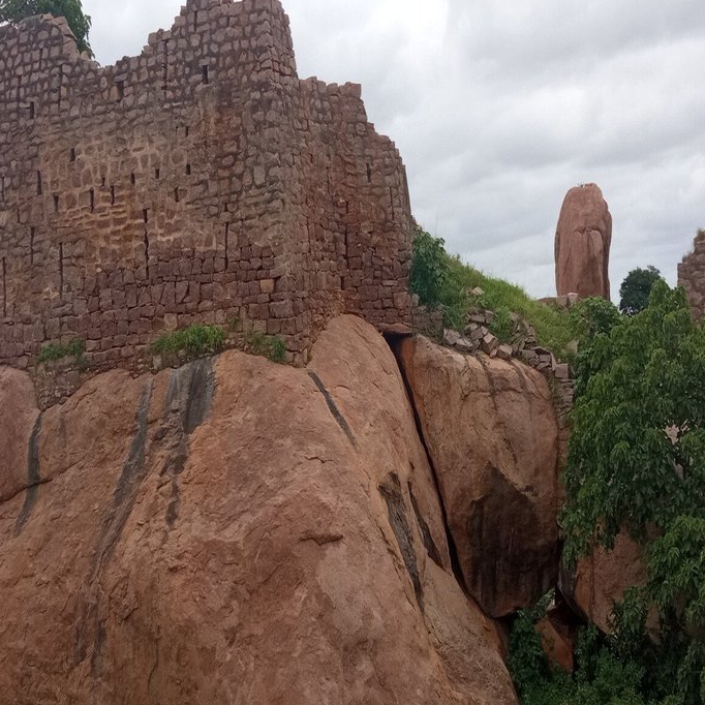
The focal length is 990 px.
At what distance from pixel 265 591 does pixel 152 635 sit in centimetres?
121

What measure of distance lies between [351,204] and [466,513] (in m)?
4.44

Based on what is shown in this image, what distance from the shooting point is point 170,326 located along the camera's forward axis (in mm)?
12172

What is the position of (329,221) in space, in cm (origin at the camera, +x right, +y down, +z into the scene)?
(-30, -171, 1295)

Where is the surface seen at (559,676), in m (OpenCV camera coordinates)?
(2.57, 4.02, 12.09)

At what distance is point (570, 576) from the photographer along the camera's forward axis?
512 inches

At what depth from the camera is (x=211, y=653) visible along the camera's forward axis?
966 cm

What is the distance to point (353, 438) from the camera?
11.4 metres

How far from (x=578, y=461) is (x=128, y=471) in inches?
207

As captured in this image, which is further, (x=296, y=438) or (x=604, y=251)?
(x=604, y=251)

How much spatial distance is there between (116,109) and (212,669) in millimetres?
7173

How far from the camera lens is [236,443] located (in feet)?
35.5

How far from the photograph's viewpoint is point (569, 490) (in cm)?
1203

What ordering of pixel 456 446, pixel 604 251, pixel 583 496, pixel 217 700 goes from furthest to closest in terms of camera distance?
pixel 604 251
pixel 456 446
pixel 583 496
pixel 217 700

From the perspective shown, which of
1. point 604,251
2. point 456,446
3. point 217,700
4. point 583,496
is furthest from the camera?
point 604,251

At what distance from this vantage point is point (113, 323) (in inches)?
493

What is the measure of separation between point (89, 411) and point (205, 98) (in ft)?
13.4

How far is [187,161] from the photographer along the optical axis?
12357 millimetres

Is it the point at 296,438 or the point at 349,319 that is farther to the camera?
the point at 349,319

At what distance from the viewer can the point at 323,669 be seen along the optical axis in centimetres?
952

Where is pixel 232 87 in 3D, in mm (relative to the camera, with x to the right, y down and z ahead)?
(-1467, -3248, 12222)

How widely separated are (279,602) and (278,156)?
5266 millimetres

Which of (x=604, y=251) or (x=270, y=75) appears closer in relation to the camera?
(x=270, y=75)
